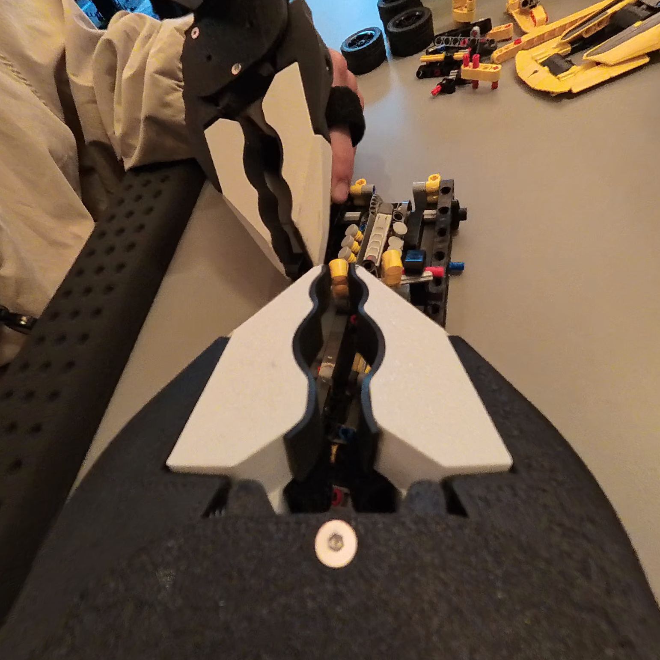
point (68, 286) depth (mm):
299
true distance point (210, 352) to point (68, 286) (mm):
284
camera depth of the small yellow connector at (338, 269) (mm):
144
farther object (point (215, 411) | point (515, 248)):
point (515, 248)
depth difference (point (210, 352) farther than point (419, 479)) (mm):
25
point (290, 468) depth (mm):
74
point (417, 423) distance from lens (mm):
72
